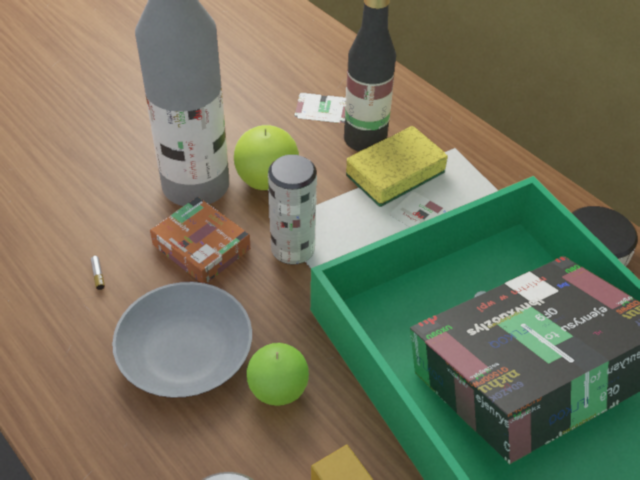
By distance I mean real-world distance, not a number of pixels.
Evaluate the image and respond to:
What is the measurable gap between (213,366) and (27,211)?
337 millimetres

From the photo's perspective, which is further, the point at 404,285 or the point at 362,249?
the point at 404,285

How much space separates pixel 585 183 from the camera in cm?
148.6

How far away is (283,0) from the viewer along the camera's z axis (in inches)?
53.33

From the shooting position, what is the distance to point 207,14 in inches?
35.16

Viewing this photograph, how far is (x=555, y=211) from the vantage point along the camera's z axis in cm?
95.8

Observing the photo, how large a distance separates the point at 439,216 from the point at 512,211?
0.116m

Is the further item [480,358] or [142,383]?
[142,383]

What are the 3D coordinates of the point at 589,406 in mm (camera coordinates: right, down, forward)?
(254, 157, 785)

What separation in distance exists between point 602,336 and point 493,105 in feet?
2.781

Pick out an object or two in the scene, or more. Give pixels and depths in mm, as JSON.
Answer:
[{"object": "box", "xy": [533, 356], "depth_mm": 790}, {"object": "bowl", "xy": [182, 339], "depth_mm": 910}]

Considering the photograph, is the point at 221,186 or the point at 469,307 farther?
the point at 221,186

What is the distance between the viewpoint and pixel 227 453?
82.7 cm

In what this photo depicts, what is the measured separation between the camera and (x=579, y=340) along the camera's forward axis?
80.0cm

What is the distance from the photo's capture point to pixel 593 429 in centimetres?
84.7

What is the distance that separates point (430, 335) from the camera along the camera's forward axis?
839 mm

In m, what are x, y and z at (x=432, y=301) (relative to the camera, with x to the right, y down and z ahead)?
(0.128, 0.070, 0.950)

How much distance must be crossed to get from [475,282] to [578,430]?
0.207m
